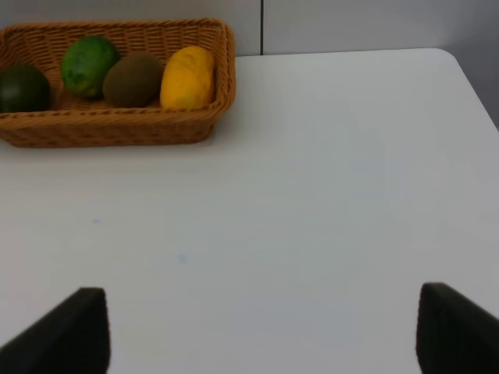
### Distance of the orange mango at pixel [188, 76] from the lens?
51.7 centimetres.

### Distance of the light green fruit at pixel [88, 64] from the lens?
54.5 centimetres.

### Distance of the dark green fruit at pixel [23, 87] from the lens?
52.5 centimetres.

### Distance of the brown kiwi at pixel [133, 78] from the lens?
53.3 centimetres.

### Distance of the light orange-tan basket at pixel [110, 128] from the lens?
49.8 centimetres.

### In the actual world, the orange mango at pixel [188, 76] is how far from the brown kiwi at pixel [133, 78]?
6.5 centimetres.

